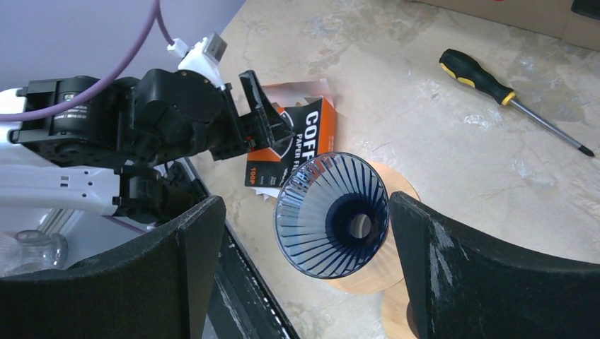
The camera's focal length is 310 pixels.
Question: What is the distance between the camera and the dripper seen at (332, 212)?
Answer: 289 mm

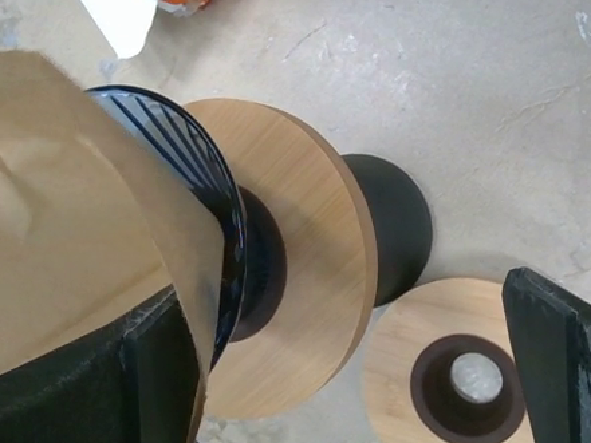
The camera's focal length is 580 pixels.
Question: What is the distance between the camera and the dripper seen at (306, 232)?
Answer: 202 mm

